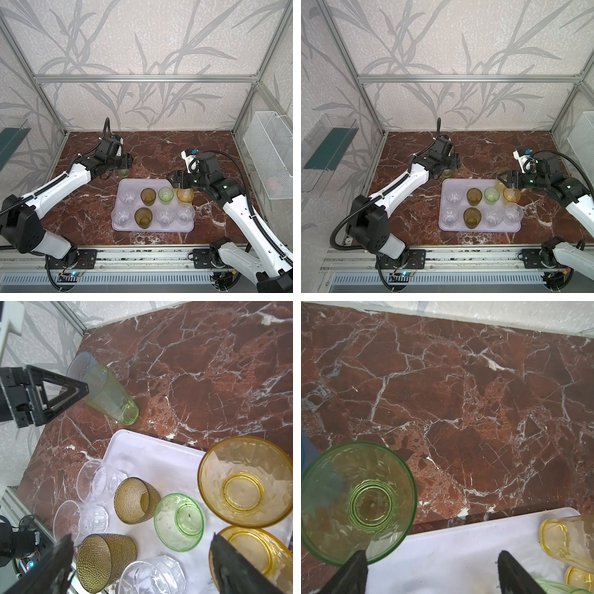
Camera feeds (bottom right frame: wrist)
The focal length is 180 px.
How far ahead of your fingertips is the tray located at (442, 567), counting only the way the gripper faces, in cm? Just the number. 10.5
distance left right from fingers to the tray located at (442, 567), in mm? right by 13
